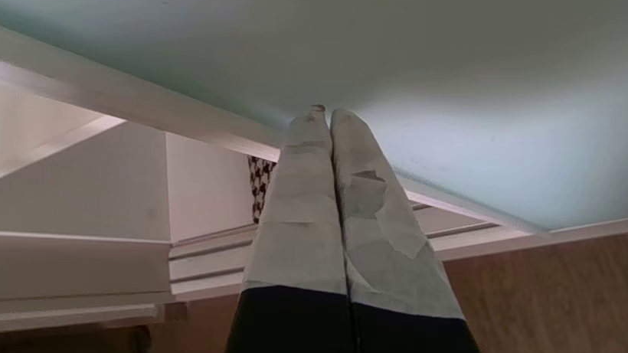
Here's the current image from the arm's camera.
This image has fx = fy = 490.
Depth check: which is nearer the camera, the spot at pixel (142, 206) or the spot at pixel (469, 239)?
The spot at pixel (469, 239)
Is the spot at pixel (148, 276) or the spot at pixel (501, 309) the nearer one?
The spot at pixel (501, 309)
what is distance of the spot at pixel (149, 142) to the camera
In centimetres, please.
~93.2 centimetres
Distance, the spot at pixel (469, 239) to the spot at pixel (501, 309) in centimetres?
~11.5 centimetres
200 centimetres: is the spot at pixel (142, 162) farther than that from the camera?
No
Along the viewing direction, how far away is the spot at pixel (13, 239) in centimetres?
~69.2 centimetres
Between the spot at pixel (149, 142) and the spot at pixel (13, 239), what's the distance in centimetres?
~31.1 centimetres
